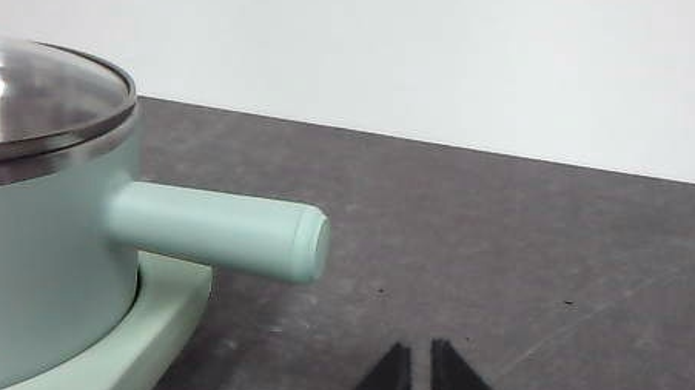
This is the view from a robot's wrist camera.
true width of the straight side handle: 2.8 centimeters.
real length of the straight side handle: 8.4 centimeters.
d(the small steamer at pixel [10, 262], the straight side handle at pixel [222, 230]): 7.0 centimeters.
